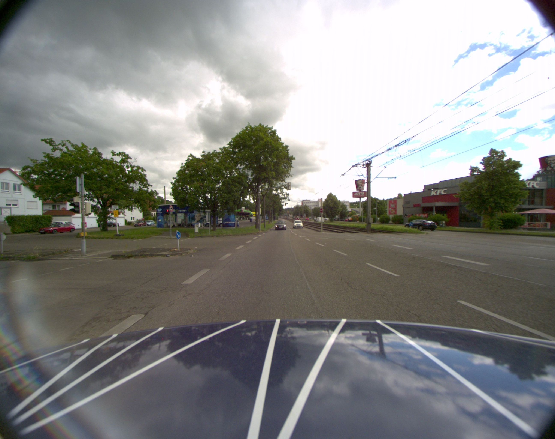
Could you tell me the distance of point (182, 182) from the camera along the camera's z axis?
802 inches

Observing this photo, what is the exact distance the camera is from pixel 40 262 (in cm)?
919

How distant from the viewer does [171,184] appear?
2114 cm

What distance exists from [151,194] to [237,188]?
15420 mm

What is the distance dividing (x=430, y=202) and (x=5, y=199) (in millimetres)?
78274

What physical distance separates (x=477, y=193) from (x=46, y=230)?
5727 cm

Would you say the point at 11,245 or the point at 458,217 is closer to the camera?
the point at 11,245

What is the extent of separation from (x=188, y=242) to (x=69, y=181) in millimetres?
14187

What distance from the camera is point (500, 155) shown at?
2205 centimetres

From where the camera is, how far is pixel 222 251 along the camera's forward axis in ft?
36.0

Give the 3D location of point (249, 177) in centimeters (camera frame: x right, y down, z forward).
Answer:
(-386, -589, 2580)

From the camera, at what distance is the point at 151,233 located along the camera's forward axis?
21.2 m

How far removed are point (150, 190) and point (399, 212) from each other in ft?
186

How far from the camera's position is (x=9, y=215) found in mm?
29829

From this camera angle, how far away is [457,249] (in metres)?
9.56

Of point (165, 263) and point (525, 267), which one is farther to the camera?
point (165, 263)

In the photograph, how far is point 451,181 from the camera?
4086 cm

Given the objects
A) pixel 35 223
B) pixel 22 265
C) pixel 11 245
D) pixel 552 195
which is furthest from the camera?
pixel 552 195

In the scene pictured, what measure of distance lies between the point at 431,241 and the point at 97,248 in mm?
22713

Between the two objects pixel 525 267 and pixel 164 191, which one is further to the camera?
pixel 164 191

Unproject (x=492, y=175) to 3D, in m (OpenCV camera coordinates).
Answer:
(25.10, -5.39, 22.82)

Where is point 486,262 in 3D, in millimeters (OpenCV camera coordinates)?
(7153, 1415, 6697)

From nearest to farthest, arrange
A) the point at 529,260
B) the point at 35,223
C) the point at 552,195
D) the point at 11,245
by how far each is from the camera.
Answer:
the point at 529,260
the point at 11,245
the point at 35,223
the point at 552,195
